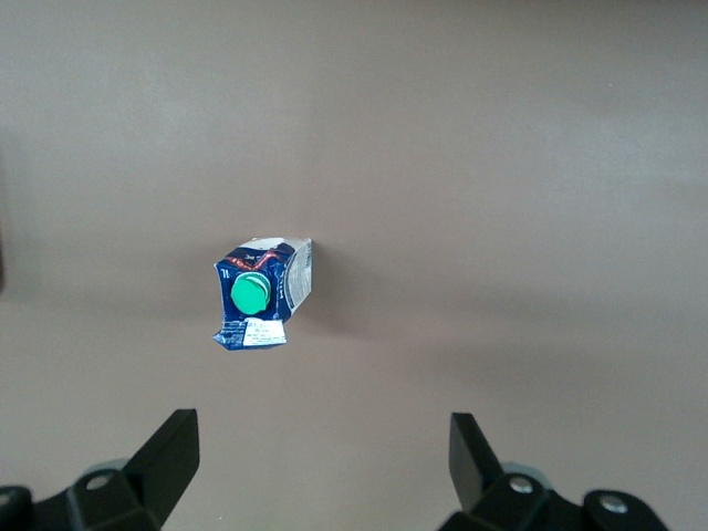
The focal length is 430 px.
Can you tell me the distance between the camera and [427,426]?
0.600 meters

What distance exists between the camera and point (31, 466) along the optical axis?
60.7 cm

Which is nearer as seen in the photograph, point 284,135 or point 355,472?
point 284,135

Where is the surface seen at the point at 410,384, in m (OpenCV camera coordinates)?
(0.074, 0.161, 0.587)

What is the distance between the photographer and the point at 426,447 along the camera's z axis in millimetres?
606

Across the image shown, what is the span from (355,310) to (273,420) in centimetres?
19.8

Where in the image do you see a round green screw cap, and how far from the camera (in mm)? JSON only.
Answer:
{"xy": [251, 294], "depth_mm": 352}

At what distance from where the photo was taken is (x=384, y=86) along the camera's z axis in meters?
0.510

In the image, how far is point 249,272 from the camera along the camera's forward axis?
35.5 centimetres

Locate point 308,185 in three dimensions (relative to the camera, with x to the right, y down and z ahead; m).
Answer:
(-0.060, -0.102, 0.532)

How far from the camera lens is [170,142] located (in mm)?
520

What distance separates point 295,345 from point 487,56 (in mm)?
432

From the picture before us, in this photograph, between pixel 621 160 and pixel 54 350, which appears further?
pixel 54 350

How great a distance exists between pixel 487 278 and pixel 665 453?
1.238 ft

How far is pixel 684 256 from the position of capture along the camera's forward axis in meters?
0.555

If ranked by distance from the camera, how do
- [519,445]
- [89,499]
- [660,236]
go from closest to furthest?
[89,499] → [660,236] → [519,445]

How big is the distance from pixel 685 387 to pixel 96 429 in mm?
826

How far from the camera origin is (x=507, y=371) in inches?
23.00
